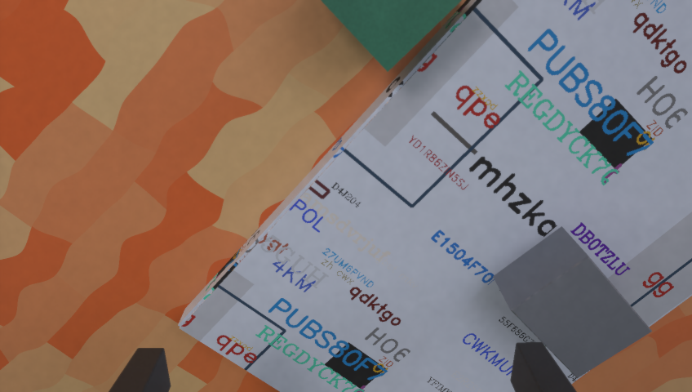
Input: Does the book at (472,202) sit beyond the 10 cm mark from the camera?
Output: Yes
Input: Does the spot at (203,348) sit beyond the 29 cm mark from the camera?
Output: No
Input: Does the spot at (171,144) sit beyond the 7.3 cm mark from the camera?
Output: Yes
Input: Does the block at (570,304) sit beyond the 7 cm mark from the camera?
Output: Yes
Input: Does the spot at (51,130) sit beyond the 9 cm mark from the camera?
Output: Yes
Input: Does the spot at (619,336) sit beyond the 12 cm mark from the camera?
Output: Yes
